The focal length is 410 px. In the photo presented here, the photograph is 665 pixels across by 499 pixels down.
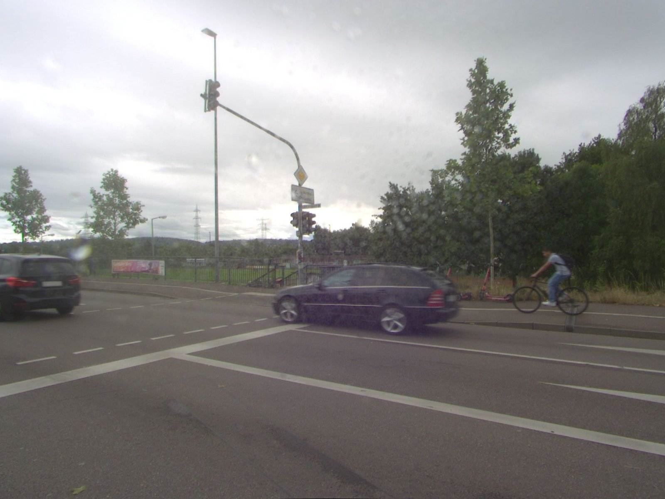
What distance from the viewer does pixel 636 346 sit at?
7.56 m

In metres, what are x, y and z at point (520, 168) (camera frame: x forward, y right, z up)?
(38.21, 17.41, 7.23)

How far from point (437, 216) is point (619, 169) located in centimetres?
1778

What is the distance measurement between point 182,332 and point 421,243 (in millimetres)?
34941

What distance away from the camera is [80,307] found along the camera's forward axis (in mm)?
10823

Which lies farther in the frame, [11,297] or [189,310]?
[189,310]

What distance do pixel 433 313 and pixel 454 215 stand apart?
40.4 meters

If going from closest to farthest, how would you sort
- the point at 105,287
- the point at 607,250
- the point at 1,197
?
the point at 105,287 < the point at 1,197 < the point at 607,250

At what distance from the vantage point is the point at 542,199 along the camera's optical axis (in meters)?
35.2

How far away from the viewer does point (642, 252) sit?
3159 cm

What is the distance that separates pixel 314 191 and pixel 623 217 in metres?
28.4

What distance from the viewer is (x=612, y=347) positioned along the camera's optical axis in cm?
730

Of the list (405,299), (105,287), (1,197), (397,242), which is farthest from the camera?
(397,242)

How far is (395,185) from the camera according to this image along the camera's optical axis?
42.2 meters

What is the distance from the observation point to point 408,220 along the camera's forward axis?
41.8 m

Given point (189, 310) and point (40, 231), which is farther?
point (40, 231)

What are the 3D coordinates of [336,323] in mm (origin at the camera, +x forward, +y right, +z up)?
(9909, 83, -1727)

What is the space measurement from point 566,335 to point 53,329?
1086cm

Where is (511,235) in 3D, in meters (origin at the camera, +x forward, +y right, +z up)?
(37.69, 16.37, 1.18)

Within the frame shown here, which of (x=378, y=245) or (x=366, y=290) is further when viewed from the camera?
(x=378, y=245)

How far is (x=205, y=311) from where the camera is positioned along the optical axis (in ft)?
38.8

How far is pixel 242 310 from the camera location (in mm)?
12132

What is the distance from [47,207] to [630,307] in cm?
3893
